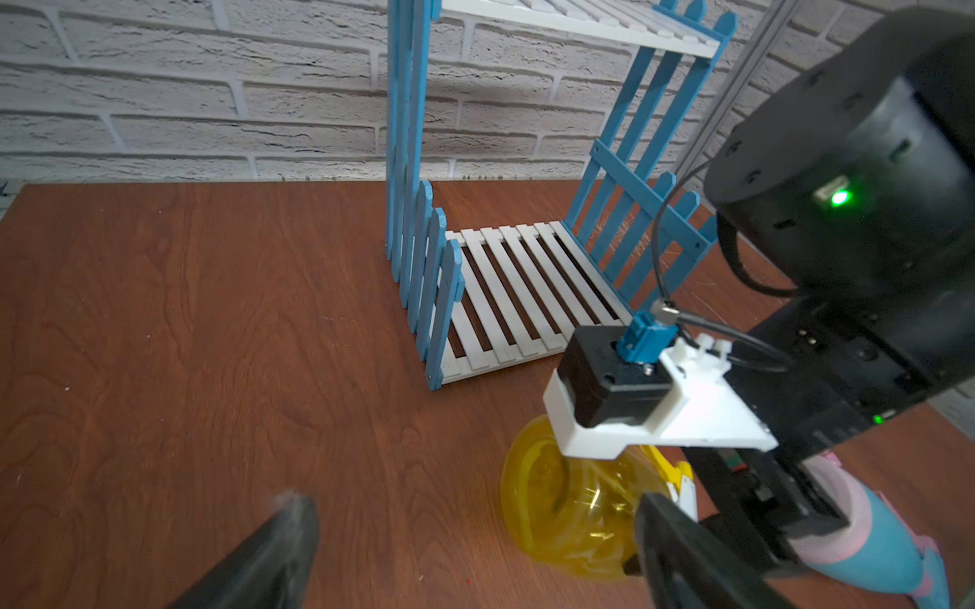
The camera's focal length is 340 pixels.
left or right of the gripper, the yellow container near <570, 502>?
Right.

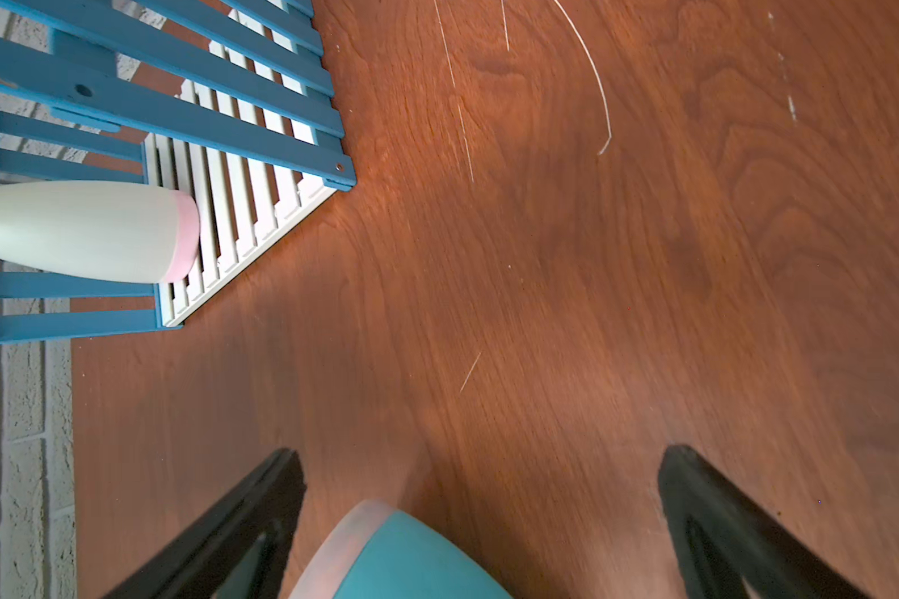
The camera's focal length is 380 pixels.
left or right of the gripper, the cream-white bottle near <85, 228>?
Left.

